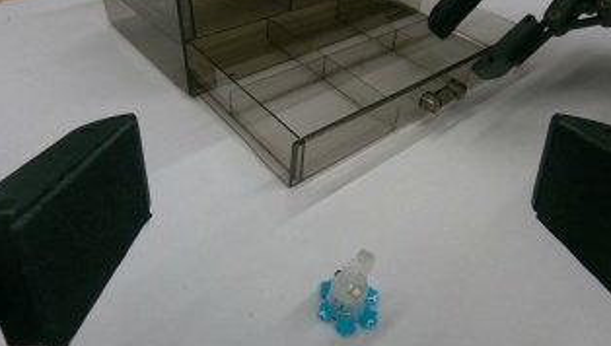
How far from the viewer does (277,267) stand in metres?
0.185

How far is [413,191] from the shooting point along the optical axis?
223 mm

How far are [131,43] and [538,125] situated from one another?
295mm

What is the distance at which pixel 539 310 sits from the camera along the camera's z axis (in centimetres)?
17.7

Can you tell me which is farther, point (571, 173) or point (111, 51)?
point (111, 51)

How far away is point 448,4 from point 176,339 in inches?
9.00

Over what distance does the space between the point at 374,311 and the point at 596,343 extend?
8.8 centimetres

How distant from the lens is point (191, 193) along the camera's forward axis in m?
0.213

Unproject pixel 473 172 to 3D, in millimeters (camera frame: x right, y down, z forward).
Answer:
(95, -1, 236)

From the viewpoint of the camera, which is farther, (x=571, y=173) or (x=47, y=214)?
(x=571, y=173)

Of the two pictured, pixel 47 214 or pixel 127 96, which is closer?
pixel 47 214

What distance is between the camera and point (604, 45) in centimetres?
37.0

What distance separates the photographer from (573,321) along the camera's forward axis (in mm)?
173

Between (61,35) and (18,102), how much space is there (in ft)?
0.298

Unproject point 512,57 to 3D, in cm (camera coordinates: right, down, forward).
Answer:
(11.6, -6.5, 23.0)

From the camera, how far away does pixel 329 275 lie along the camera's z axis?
0.184m

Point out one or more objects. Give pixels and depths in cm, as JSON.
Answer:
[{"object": "toy", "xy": [349, 298], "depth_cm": 15.9}, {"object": "pulled-out drawer", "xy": [335, 82], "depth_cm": 29.4}]

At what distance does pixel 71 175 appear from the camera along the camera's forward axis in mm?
67
